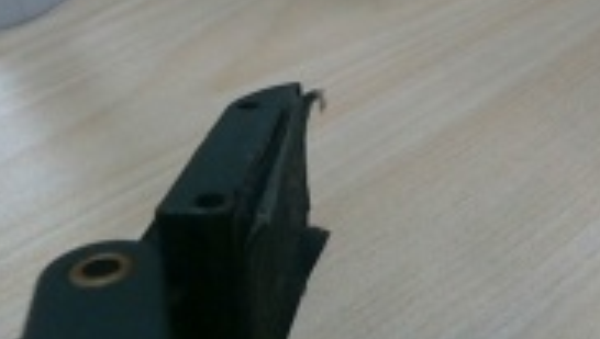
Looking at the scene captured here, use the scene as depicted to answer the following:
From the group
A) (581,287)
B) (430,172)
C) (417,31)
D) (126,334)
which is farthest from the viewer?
(417,31)

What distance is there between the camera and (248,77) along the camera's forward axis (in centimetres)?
20.0

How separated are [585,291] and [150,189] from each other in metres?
0.100

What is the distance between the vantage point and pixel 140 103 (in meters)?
0.199

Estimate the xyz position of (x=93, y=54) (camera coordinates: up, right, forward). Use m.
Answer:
(0.034, -0.059, 0.216)

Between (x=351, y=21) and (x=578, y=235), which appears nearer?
(x=578, y=235)

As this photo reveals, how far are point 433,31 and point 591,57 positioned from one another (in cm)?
4.6

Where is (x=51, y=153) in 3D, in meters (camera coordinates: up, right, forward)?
(0.005, -0.061, 0.190)

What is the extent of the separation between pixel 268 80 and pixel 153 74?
0.033 meters

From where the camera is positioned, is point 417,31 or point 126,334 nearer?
point 126,334

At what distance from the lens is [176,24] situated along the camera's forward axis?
22.2 cm

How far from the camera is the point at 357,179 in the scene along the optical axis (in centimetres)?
17.0

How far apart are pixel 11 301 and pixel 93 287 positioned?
9.8 centimetres

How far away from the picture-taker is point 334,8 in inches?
8.58

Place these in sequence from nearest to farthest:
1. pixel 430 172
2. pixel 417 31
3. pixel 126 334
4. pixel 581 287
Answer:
1. pixel 126 334
2. pixel 581 287
3. pixel 430 172
4. pixel 417 31

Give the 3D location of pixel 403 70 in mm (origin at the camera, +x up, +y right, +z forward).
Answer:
(27, 29, 195)

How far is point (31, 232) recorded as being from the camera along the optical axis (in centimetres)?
17.2

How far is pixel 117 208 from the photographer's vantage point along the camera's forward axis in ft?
0.565

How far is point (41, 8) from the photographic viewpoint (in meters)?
0.233

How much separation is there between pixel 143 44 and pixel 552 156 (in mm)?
122

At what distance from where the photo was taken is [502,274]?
0.146 metres
